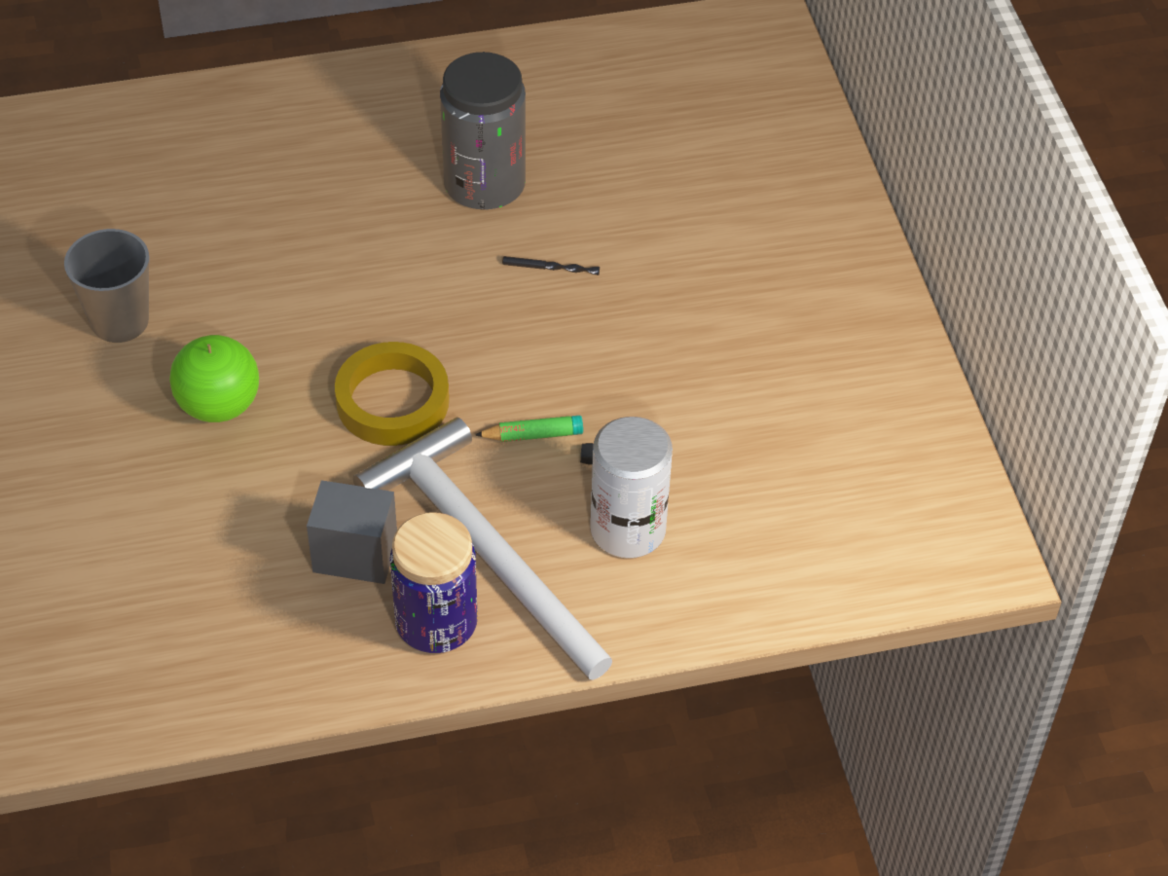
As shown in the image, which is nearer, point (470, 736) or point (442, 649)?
point (442, 649)

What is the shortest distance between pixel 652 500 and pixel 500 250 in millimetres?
391

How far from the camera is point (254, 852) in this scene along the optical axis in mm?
2745

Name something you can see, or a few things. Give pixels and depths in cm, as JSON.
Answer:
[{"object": "can", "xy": [630, 487], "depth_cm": 187.9}, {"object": "block", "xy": [351, 531], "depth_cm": 189.2}]

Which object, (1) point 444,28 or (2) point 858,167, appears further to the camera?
(1) point 444,28

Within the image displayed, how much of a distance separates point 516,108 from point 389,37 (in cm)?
157.2

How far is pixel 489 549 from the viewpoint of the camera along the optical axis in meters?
1.939

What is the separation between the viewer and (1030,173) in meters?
1.869

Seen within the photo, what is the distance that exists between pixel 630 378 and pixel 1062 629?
0.450 meters

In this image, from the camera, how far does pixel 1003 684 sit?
2154 mm

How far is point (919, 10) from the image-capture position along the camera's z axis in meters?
2.075

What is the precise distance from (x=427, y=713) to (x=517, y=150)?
23.28 inches

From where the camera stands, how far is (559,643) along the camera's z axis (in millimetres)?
1895

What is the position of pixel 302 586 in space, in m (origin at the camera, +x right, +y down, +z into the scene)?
(-0.241, 0.127, 1.940)

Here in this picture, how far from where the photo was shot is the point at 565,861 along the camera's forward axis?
9.007 ft

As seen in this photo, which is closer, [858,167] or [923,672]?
[858,167]

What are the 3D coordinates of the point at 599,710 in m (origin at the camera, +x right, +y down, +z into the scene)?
(0.019, 0.345, 2.878)

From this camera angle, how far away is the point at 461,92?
2.114 meters
